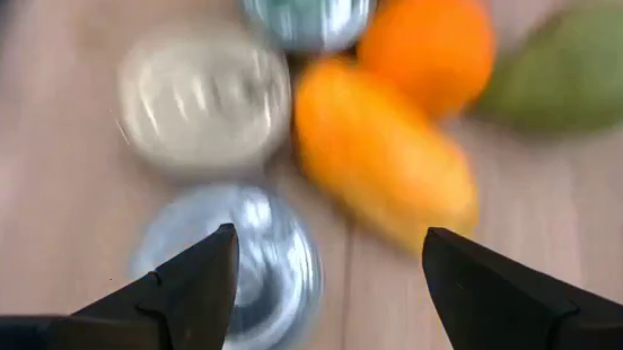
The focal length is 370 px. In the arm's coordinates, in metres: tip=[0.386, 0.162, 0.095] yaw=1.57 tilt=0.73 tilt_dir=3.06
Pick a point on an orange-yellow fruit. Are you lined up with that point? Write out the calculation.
Orange-yellow fruit: pixel (378, 158)
Spot straight below the gripper: (308, 267)
Gap right in the picture: about 0.031 m
Gap up in the picture: about 0.046 m
Picture right, in the arm's axes = (cos(yaw), sin(yaw)) = (cos(1.57), sin(1.57)) = (0.001, 1.000)
Picture up, in the arm's axes = (-sin(yaw), cos(yaw)) = (-1.000, 0.001)
Move = gap right * picture right + gap up * picture up = 0.031 * (0.001, 1.000) + 0.046 * (-1.000, 0.001) = (-0.046, 0.031) m
Target = tip + move = (0.386, 0.162) + (-0.046, 0.031) = (0.340, 0.193) m
Distance to move = sqrt((-0.046)^2 + 0.031^2) = 0.055 m
Lined up (within 0.02 m)? 0.055 >= 0.02, so no
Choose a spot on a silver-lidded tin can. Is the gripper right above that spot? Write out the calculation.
Silver-lidded tin can: pixel (278, 296)
Spot straight below the gripper: (308, 267)
Gap right in the picture: about -0.014 m
Gap up in the picture: about -0.012 m
Picture right, in the arm's axes = (cos(yaw), sin(yaw)) = (cos(1.57), sin(1.57)) = (0.001, 1.000)
Picture up, in the arm's axes = (-sin(yaw), cos(yaw)) = (-1.000, 0.001)
Move = gap right * picture right + gap up * picture up = -0.014 * (0.001, 1.000) + (-0.012) * (-1.000, 0.001) = (0.012, -0.014) m
Target = tip + move = (0.386, 0.162) + (0.012, -0.014) = (0.398, 0.148) m
Distance to move = sqrt(0.012^2 + (-0.014)^2) = 0.018 m
Lined up (within 0.02 m)? 0.018 < 0.02, so yes
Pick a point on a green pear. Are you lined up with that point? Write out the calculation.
Green pear: pixel (571, 85)
Spot straight below the gripper: (308, 267)
Gap right in the picture: about 0.139 m
Gap up in the picture: about 0.093 m
Picture right, in the arm's axes = (cos(yaw), sin(yaw)) = (cos(1.57), sin(1.57)) = (0.001, 1.000)
Picture up, in the arm's axes = (-sin(yaw), cos(yaw)) = (-1.000, 0.001)
Move = gap right * picture right + gap up * picture up = 0.139 * (0.001, 1.000) + 0.093 * (-1.000, 0.001) = (-0.093, 0.139) m
Target = tip + move = (0.386, 0.162) + (-0.093, 0.139) = (0.293, 0.301) m
Distance to move = sqrt((-0.093)^2 + 0.139^2) = 0.167 m
Lined up (within 0.02 m)? 0.167 >= 0.02, so no
